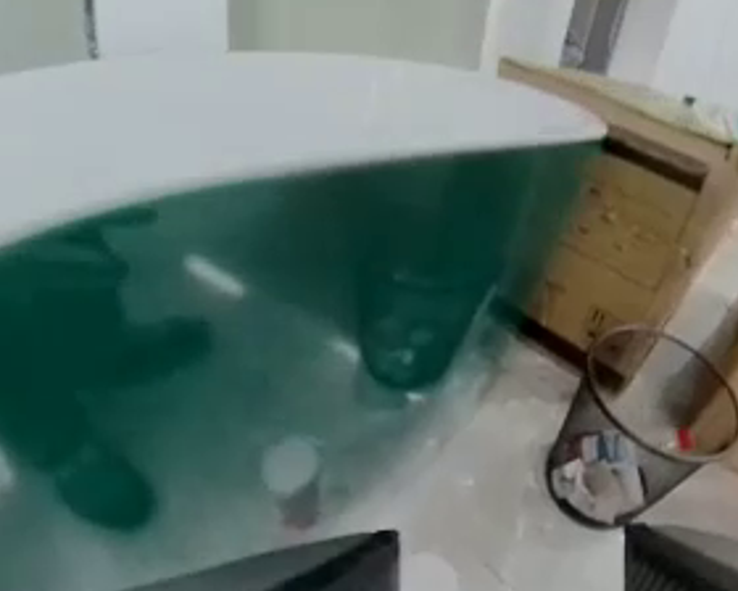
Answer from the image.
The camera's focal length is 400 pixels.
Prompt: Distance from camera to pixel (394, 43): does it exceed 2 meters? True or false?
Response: false

